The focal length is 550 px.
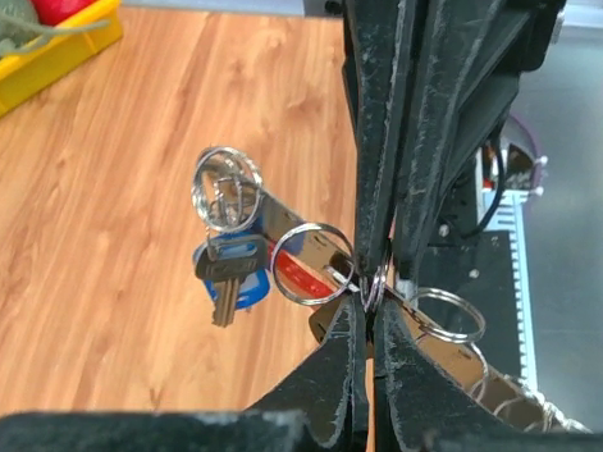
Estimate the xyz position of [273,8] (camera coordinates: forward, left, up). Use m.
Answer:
(0.829, 0.039, 0.317)

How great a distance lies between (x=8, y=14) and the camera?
0.628 m

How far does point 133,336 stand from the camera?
1.735ft

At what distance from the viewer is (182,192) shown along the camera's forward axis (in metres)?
0.610

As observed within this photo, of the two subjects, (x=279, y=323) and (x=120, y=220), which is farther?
(x=120, y=220)

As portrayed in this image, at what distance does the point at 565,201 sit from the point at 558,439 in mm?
598

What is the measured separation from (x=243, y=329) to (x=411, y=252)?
415mm

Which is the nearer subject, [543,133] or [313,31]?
[543,133]

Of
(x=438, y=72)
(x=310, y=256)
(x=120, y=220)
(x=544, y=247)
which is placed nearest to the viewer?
(x=438, y=72)

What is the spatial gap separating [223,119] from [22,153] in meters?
0.221

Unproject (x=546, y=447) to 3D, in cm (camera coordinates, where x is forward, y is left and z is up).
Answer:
(3.0, -1.4, -1.3)

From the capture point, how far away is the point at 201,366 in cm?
50.7

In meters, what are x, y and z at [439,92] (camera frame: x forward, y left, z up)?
(0.113, -0.029, 0.028)

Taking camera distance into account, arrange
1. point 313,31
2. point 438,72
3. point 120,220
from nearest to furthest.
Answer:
point 438,72
point 120,220
point 313,31

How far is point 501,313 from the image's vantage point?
19.83 inches

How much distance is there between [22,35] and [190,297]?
0.352 m

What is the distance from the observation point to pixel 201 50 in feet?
2.372

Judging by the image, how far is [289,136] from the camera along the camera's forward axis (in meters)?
0.640

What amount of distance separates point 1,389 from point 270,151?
0.341 meters

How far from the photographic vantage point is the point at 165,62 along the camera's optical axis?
717 mm

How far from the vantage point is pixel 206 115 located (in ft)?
2.179

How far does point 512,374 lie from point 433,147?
0.420 metres

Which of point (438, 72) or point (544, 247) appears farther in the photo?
point (544, 247)
